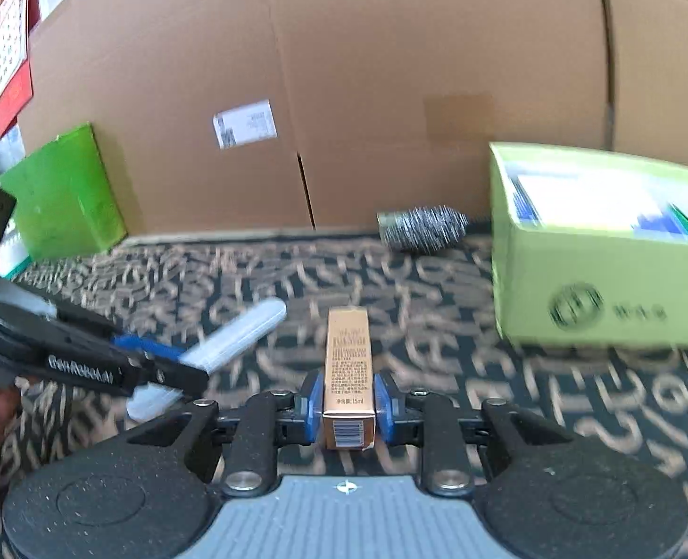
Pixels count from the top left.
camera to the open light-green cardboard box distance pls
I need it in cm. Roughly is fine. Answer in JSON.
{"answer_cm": 16}
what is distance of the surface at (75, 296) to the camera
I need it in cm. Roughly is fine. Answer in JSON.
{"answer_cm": 36}
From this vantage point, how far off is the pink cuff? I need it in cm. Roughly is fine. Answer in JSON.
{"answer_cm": null}
